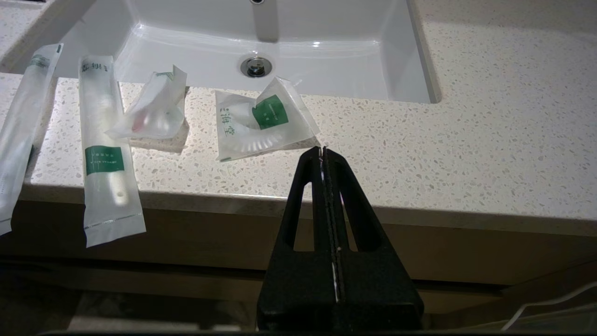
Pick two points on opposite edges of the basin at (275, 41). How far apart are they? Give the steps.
Real size ≈ 50.2 cm
Edges: (36, 24), (428, 52)
Apparent size = √((428 − 36)² + (52 − 24)²) = 393 px
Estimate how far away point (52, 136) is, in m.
0.283
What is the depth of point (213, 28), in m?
0.589
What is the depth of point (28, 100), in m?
0.285
